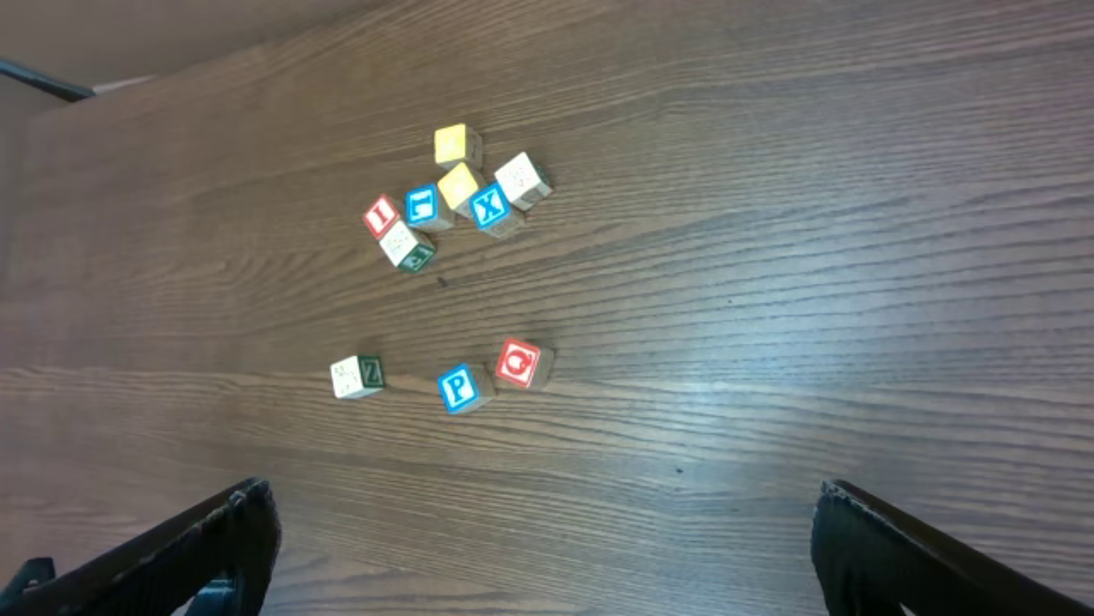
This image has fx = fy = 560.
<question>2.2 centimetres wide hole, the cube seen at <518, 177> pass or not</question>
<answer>no</answer>
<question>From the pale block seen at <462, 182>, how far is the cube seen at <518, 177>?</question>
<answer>about 5.1 centimetres</answer>
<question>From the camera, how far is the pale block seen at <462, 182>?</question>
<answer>about 45.2 centimetres</answer>
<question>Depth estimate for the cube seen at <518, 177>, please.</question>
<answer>about 43.1 centimetres</answer>
